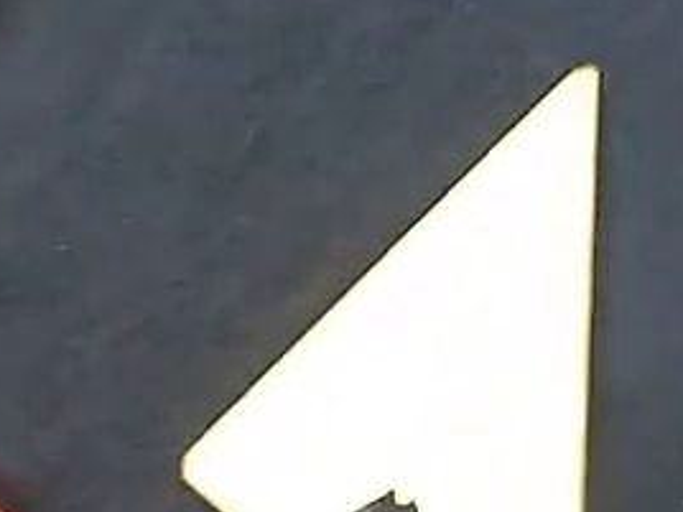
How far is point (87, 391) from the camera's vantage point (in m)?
0.145

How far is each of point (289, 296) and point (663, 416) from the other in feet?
0.179

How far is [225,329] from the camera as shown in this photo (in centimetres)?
14.6

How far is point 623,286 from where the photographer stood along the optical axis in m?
0.153

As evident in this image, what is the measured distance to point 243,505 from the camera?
0.149 meters

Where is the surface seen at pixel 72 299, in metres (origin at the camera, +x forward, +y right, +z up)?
(0.143, -0.031, -0.005)

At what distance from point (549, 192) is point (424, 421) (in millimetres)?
34

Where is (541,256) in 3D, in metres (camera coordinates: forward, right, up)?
(0.150, 0.026, 0.000)

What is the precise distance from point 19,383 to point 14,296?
0.010 metres

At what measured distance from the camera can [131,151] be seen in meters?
0.142

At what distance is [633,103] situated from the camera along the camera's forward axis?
150 millimetres

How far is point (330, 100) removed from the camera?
14.5 cm

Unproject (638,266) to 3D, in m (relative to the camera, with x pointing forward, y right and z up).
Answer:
(0.153, 0.040, -0.001)

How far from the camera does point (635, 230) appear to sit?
152 millimetres

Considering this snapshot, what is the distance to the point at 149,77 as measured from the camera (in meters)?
0.142

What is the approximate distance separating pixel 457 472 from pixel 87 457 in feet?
0.152

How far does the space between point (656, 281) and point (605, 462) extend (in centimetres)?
2.6

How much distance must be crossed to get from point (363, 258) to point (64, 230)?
1.37 inches
